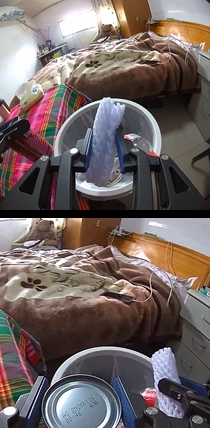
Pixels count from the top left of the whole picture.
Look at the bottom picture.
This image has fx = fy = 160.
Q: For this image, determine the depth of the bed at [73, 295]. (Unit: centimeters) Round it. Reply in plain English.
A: Seen from the camera, the bed at [73, 295] lies at a depth of 69cm.
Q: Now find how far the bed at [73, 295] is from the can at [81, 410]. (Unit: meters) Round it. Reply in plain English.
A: Between the can at [81, 410] and the bed at [73, 295], the distance is 0.63m.
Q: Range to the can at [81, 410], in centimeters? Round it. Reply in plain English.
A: The distance between the lens and the can at [81, 410] is 9cm.
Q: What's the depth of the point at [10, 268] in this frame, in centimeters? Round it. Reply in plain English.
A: The point at [10, 268] sits 72cm from the camera.
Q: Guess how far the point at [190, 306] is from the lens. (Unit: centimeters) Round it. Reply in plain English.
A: The point at [190, 306] lies at roughly 81cm from the camera.
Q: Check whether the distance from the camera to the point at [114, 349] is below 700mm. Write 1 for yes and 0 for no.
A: 1
